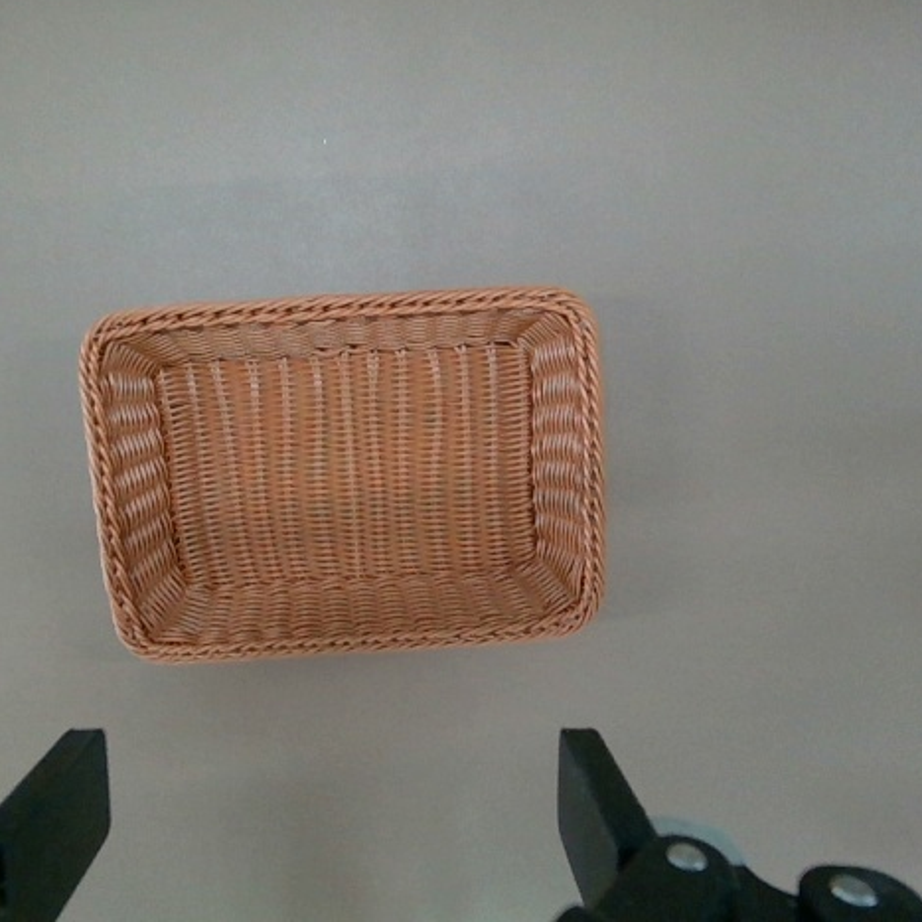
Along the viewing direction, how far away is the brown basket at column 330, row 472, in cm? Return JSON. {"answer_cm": 57.3}
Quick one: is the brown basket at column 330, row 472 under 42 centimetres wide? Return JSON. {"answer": true}
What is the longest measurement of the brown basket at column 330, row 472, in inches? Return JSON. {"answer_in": 13.3}
